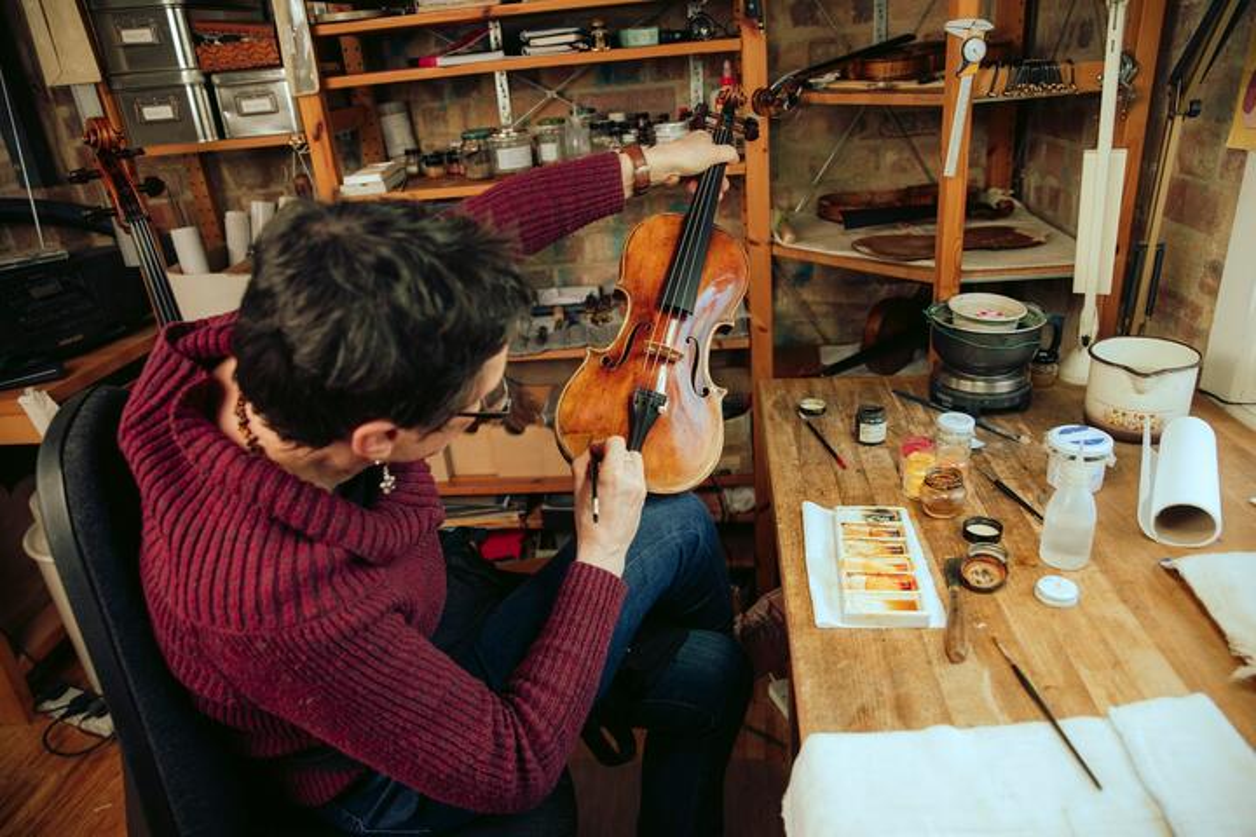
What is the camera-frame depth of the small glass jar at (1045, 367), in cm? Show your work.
Edges: (1045, 351), (1045, 388)
Physical size parallel to the image plane: about 7.2 cm
Size in pixels = 388 - 351 = 37 px
Focal length: about 830 px
Depth = focal length * physical size / size in pixels = 830 * 7.2 / 37 = 161.5 cm
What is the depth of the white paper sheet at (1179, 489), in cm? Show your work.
Edges: (1180, 416), (1180, 548)
Physical size parallel to the image plane: about 17.7 cm
Size in pixels = 548 - 416 = 132 px
Depth = focal length * physical size / size in pixels = 830 * 17.7 / 132 = 111.3 cm
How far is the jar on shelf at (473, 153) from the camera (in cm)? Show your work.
Edges: (473, 128), (476, 179)
Physical size parallel to the image plane: about 13.3 cm
Size in pixels = sqrt((476 - 473)^2 + (179 - 128)^2) = 51 px
Depth = focal length * physical size / size in pixels = 830 * 13.3 / 51 = 216.5 cm
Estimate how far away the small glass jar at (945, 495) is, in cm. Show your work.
Edges: (941, 465), (941, 518)
Physical size parallel to the image plane: about 7.9 cm
Size in pixels = 518 - 465 = 53 px
Depth = focal length * physical size / size in pixels = 830 * 7.9 / 53 = 123.7 cm
